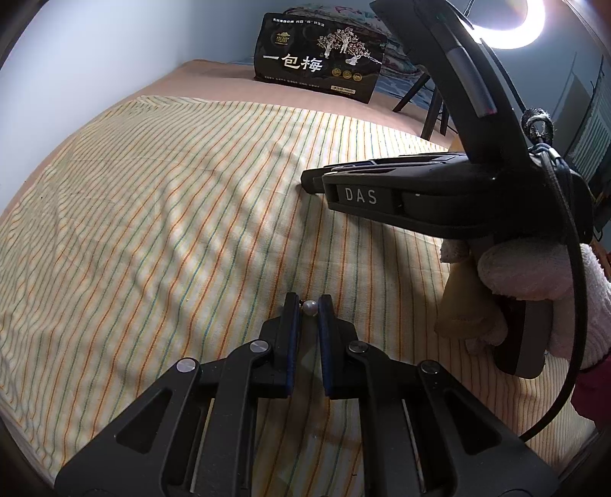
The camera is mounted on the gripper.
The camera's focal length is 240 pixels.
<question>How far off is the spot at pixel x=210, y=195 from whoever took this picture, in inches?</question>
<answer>about 6.2 in</answer>
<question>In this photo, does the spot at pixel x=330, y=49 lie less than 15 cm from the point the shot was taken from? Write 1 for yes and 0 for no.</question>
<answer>0</answer>
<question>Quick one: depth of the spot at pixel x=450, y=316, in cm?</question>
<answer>about 9.8 cm</answer>
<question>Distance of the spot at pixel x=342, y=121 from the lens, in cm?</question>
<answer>about 28.2 cm</answer>
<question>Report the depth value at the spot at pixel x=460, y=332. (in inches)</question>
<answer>about 3.9 in</answer>
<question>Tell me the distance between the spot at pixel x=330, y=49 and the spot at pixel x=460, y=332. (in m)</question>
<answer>about 0.455 m</answer>
